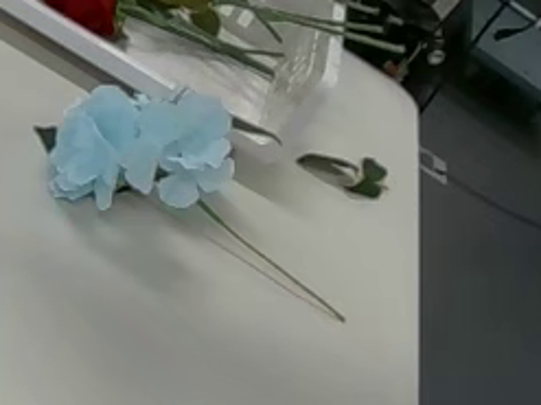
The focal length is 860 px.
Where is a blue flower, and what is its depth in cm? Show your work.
Position in the image: (93, 145)
Edges: (72, 201), (115, 89)
Size in pixels = √((115 − 72)² + (201 − 89)²) = 120 px
True size ≈ 9.4 cm
Depth = focal length × true size ÷ size in pixels = 860 × 9.4 ÷ 120 = 67.4 cm
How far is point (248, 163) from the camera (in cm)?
84.9
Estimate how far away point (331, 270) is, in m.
0.784
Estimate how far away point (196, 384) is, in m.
0.601
